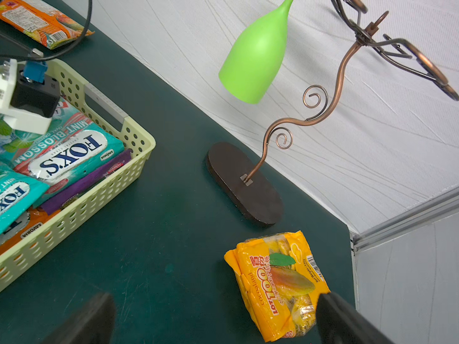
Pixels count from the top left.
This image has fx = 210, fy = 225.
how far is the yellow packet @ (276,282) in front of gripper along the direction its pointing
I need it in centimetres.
18.4 cm
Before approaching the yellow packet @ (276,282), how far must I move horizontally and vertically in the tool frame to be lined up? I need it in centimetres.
right by 10.2 cm, down by 20.3 cm
